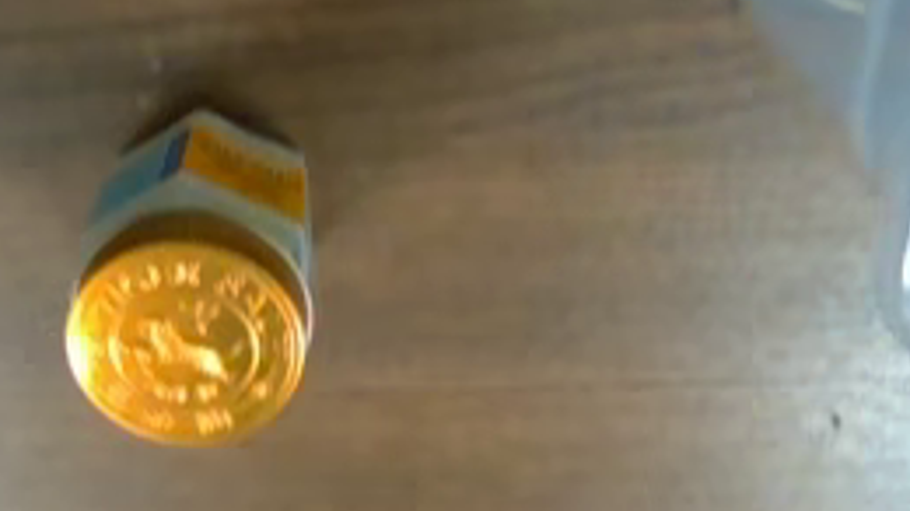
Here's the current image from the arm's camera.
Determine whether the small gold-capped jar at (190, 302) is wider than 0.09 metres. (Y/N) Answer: N
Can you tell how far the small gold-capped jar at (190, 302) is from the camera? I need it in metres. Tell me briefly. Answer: Its depth is about 0.181 metres.
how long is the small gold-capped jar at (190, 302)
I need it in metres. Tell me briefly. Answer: About 0.059 metres.
